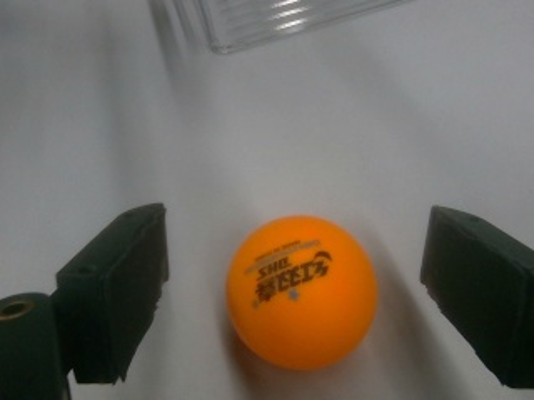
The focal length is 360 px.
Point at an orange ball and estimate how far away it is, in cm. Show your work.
Location: (302, 285)
Opposite edges: (302, 217), (302, 369)
Size in the image = 369 - 217 = 152 px
Real size ~ 3.6 cm
Depth = focal length * real size / size in the image = 360 * 3.6 / 152 = 8.5 cm
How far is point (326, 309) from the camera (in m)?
0.079
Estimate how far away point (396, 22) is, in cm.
18.7
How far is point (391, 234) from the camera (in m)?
0.127
